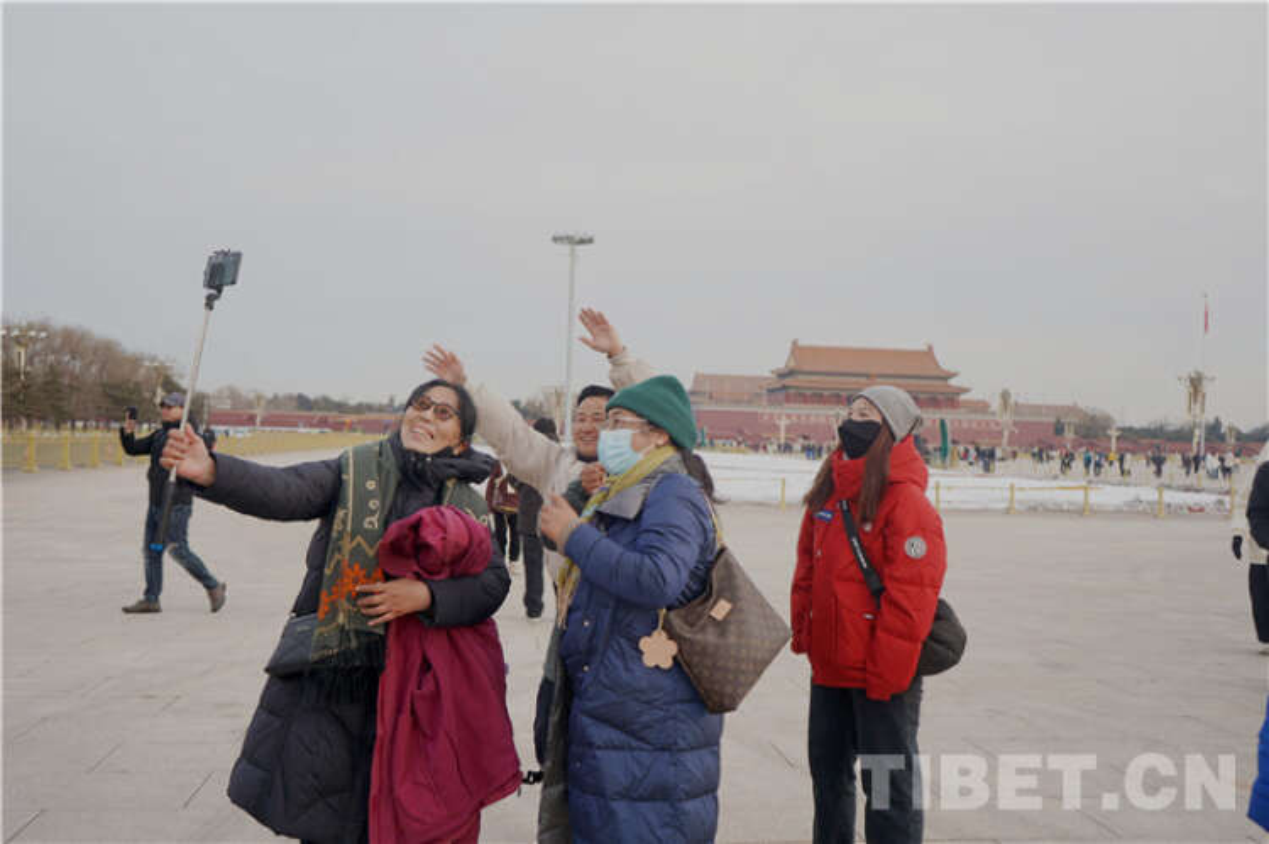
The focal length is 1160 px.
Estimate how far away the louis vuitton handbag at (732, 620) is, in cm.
290.0
